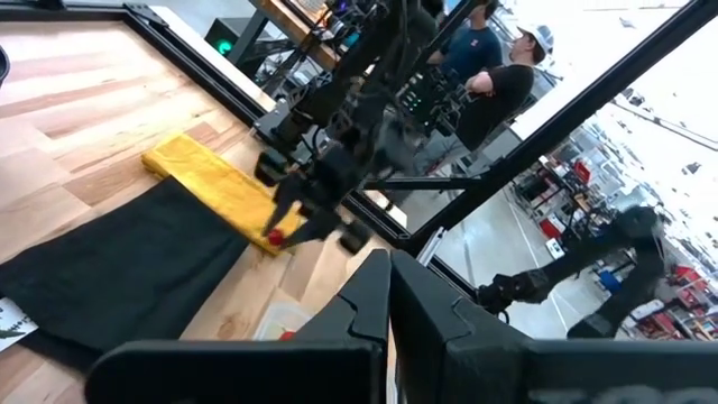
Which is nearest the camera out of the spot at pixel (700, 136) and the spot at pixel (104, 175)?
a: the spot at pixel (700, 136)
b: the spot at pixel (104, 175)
b: the spot at pixel (104, 175)

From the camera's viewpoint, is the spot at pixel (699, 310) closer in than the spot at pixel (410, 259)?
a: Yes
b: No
b: No

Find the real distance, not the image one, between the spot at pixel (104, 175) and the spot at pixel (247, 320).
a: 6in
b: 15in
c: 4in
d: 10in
d: 10in

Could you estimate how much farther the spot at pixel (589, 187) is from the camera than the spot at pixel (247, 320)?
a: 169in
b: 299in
a: 169in

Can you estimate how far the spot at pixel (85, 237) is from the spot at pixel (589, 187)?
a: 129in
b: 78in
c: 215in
c: 215in

